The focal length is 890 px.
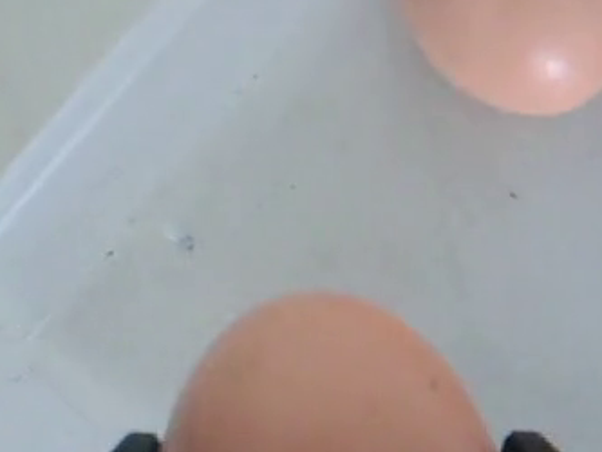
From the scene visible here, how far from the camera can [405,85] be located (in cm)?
20.8

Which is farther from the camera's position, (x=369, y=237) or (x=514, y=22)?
(x=369, y=237)

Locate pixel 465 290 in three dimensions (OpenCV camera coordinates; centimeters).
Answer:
(3.8, 1.5, 20.6)

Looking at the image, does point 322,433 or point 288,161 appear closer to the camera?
point 322,433

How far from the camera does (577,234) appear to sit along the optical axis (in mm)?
203

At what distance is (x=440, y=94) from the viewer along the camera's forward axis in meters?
0.207

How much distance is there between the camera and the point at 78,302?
0.216 m

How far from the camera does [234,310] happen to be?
0.694 ft

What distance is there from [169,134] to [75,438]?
0.077m

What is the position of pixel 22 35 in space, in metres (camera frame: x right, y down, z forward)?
(-0.066, -0.045, 0.217)

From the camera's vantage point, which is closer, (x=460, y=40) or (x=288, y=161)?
(x=460, y=40)

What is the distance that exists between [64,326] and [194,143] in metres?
0.054

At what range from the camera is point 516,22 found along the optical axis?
16.4 cm

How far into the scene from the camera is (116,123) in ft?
0.705

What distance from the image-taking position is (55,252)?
217 millimetres

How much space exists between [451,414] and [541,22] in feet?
0.291

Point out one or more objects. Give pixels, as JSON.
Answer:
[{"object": "clear box", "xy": [306, 192]}]
